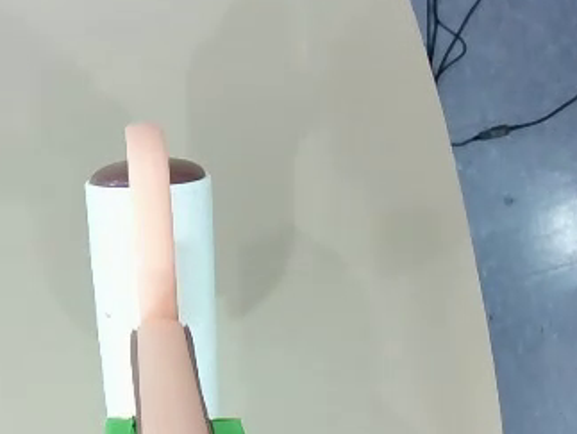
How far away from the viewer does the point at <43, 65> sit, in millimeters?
That's 316 millimeters.
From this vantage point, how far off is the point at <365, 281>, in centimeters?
The depth is 32.2 centimeters.
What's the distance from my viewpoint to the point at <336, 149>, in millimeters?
313 millimeters from the camera.
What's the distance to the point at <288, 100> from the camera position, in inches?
I'd say 12.2 inches.
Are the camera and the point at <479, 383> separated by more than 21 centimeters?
yes
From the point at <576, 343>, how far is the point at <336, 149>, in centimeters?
Around 101.8 centimeters.
